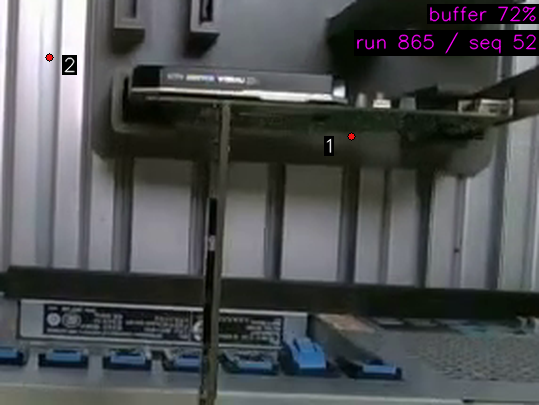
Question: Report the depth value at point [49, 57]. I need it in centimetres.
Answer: 36.7 cm.

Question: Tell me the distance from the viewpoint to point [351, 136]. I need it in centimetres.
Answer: 39.1 cm.

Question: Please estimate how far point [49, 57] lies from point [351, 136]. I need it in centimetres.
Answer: 15.8 cm.

